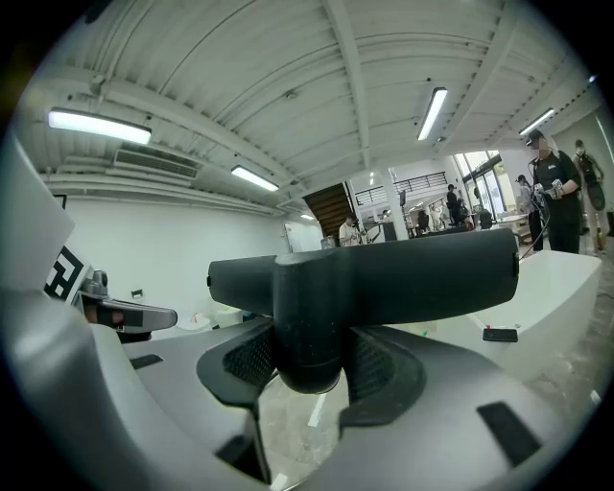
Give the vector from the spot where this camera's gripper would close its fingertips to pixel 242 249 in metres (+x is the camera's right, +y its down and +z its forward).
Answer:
(-1.666, 0.051, 3.218)

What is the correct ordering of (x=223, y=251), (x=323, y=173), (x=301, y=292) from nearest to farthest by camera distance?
1. (x=301, y=292)
2. (x=223, y=251)
3. (x=323, y=173)

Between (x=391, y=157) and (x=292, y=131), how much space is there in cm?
249.7

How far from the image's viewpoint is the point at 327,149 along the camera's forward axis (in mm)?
2439

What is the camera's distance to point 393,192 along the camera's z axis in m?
3.010

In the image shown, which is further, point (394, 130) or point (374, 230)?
point (374, 230)

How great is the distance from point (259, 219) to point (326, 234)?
246.6 centimetres

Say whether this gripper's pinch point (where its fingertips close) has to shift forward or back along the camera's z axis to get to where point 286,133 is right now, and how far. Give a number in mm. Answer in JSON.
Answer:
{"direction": "forward", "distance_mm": 1745}

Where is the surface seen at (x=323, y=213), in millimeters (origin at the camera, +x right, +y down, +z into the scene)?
(418, -1066, 4717)

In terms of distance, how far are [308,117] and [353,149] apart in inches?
50.95

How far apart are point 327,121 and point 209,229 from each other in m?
2.903

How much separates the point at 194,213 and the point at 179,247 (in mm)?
747

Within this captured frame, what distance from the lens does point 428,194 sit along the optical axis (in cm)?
621.0

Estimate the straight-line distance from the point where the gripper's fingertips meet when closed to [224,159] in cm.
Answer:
274.8

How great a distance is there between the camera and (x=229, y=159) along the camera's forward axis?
6.574ft

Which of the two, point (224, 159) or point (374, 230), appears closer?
point (224, 159)

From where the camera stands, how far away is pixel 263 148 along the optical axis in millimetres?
2031

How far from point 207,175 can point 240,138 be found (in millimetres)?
1095

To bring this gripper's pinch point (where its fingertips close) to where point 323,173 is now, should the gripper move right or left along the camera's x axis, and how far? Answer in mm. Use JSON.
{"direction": "right", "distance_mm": 315}

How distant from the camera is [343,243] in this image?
9.522 feet

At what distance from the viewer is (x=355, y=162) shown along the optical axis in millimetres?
3094

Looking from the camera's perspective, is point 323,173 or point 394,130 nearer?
point 394,130

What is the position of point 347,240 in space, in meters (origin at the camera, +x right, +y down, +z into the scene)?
(0.726, -0.105, 2.824)

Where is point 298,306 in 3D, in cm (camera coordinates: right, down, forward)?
(-0.7, 3.4, 7.8)

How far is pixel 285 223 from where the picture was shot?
17.528 feet

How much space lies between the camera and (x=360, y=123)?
5.692 ft

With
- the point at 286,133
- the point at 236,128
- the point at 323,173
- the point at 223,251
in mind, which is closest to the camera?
the point at 236,128
